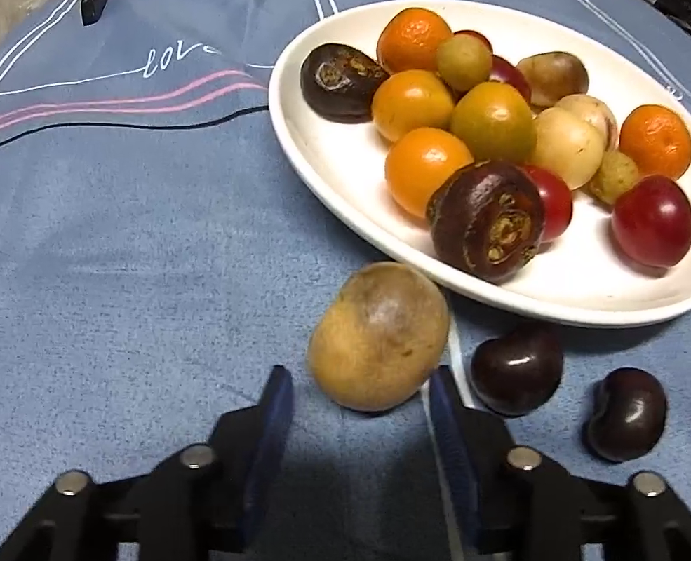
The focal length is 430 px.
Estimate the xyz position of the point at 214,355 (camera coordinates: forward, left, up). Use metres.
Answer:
(0.143, 0.045, -0.026)

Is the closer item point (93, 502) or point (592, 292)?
point (93, 502)

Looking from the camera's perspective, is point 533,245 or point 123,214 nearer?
point 533,245

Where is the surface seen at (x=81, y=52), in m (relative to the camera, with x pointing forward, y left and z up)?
(0.277, 0.225, 0.189)

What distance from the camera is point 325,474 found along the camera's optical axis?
123mm

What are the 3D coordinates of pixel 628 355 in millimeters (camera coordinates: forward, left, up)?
(144, -113, -31)

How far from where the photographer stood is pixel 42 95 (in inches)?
9.20

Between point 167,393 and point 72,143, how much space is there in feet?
0.54

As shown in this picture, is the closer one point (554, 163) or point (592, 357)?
point (592, 357)

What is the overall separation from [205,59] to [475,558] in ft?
0.94

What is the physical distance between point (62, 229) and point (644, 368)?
10.31 inches

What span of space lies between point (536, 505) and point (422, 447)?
2.63 inches

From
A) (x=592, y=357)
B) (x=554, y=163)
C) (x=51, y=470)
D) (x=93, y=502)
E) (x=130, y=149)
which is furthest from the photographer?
(x=130, y=149)

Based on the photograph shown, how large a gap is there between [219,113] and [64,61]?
0.20 metres

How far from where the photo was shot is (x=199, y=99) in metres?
0.22

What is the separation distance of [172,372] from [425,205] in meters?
0.11

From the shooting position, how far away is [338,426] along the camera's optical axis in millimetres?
132

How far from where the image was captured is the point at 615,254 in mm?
168

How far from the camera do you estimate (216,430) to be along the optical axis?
92 mm

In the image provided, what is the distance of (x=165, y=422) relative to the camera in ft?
0.42

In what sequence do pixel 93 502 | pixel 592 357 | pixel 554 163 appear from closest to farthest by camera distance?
pixel 93 502 → pixel 592 357 → pixel 554 163

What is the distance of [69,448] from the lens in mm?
119

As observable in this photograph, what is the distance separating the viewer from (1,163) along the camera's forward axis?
0.19m
